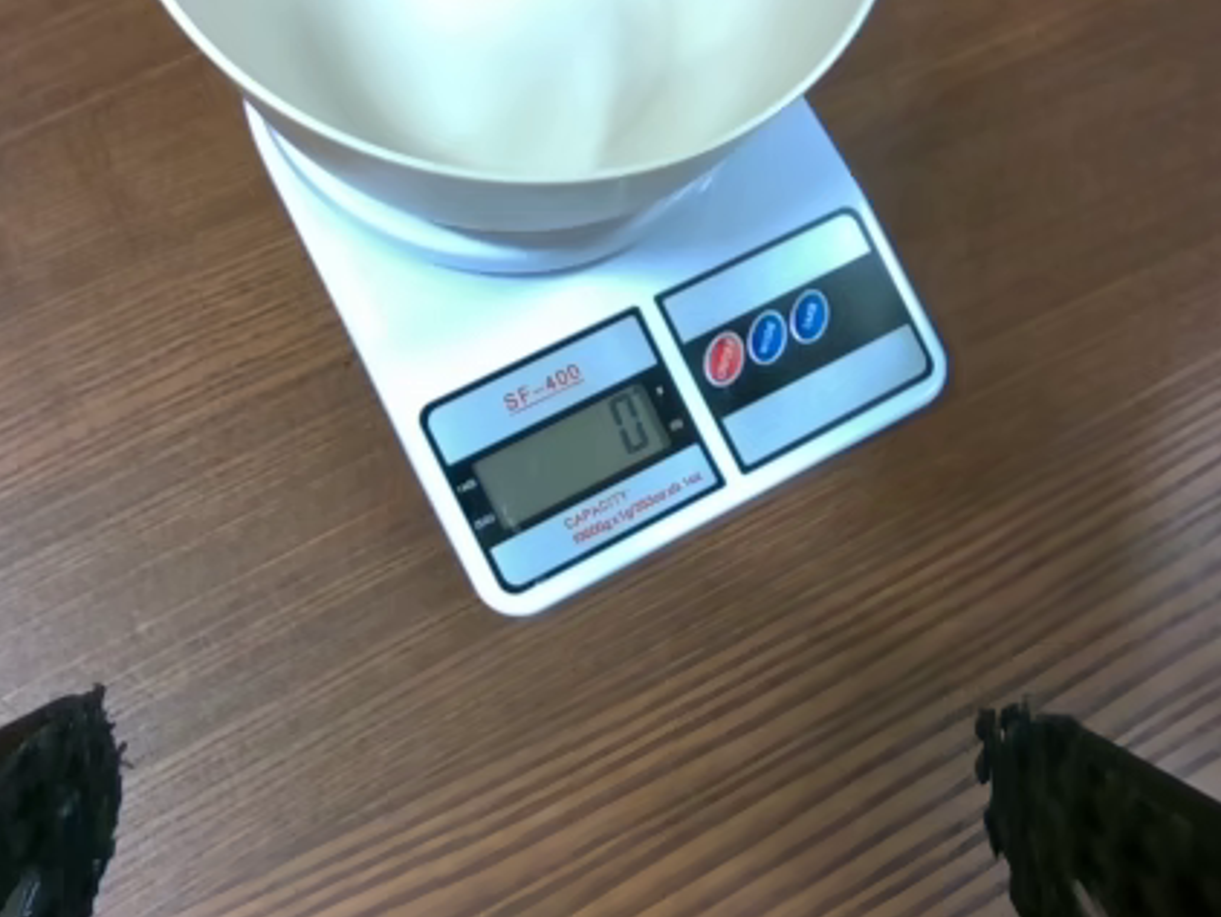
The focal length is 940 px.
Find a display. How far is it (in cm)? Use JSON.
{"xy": [609, 435], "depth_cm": 25.6}
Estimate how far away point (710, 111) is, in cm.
23.8
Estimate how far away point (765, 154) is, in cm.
27.3
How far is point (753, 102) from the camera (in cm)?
21.1
